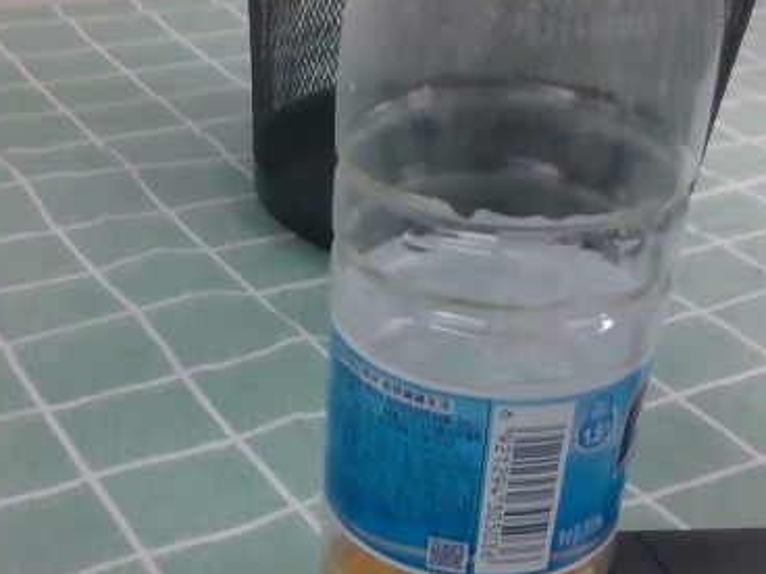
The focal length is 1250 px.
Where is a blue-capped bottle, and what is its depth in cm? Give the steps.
Position in the image: (496, 362)
Endpoints: (331, 350), (650, 361)
Size in pixels = √((650 − 331)² + (361 − 350)²) = 319 px
True size ≈ 5.8 cm
Depth = focal length × true size / size in pixels = 1250 × 5.8 / 319 = 22.7 cm
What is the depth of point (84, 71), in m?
0.63
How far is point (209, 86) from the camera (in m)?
0.62
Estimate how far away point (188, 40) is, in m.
0.68
